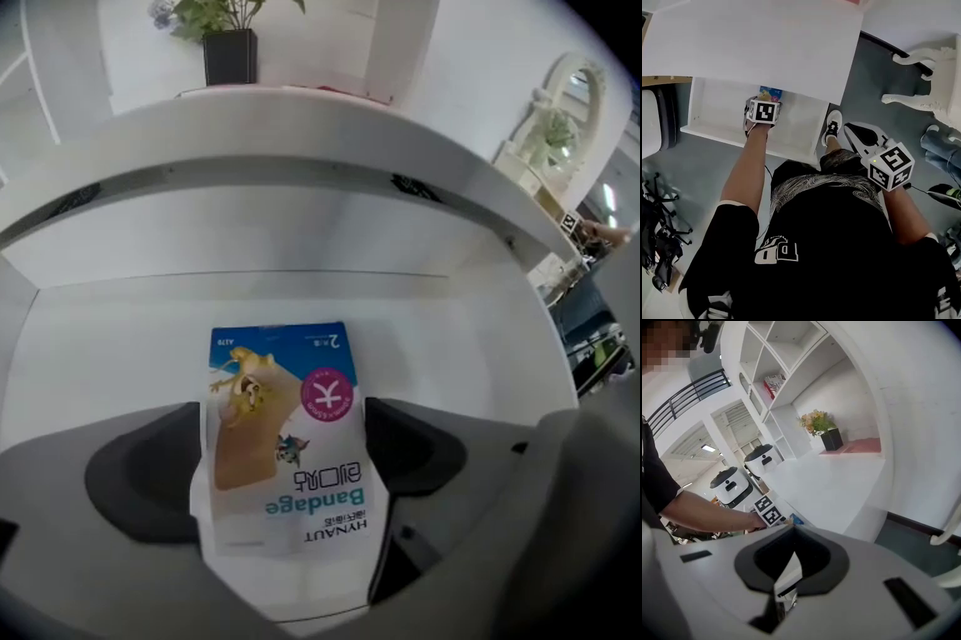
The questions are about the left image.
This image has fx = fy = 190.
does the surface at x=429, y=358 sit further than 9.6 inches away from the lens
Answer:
No.
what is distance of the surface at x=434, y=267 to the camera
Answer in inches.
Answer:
7 inches.
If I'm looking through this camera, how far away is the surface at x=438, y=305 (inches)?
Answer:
7 inches.
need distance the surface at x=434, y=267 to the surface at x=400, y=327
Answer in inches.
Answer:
3 inches.
